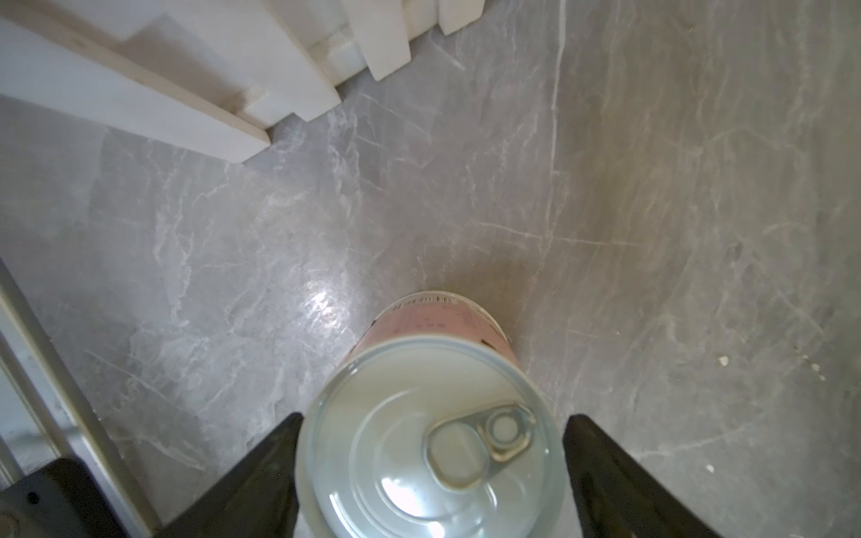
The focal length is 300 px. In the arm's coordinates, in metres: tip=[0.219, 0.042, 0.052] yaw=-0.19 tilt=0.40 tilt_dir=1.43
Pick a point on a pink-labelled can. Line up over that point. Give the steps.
Pink-labelled can: pixel (433, 446)
Going straight down, the gripper lands at: (432, 430)
Error right in the image ~ 0.000 m
Error up in the image ~ 0.003 m
Image right, in the arm's axes = (cos(yaw), sin(yaw)) = (cos(-0.19), sin(-0.19)) = (0.982, -0.189)
Image up, in the arm's axes = (-sin(yaw), cos(yaw)) = (0.189, 0.982)
Move = error right * image right + error up * image up = 0.000 * (0.982, -0.189) + 0.003 * (0.189, 0.982) = (0.001, 0.003) m
Target = tip + move = (0.219, 0.042) + (0.001, 0.003) = (0.220, 0.045) m
Distance to move = sqrt(0.001**2 + 0.003**2) = 0.003 m
Already lined up (within 0.02 m)? 0.003 < 0.02, so yes
